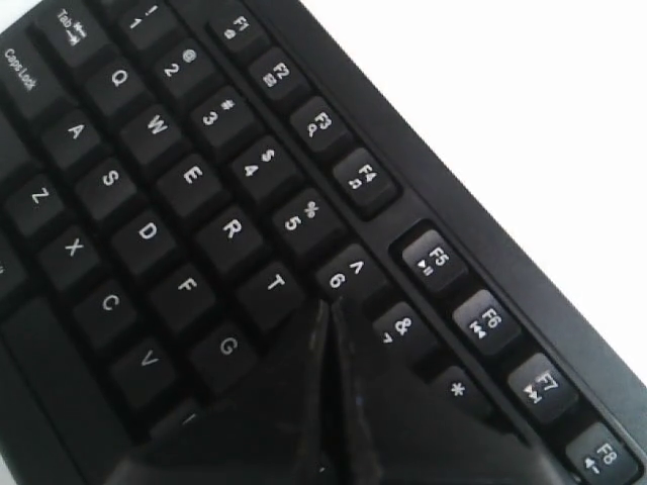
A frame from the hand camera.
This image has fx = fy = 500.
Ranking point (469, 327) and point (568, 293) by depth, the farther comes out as point (568, 293).
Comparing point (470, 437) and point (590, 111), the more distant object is point (590, 111).
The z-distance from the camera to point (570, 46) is 15.9 centimetres.
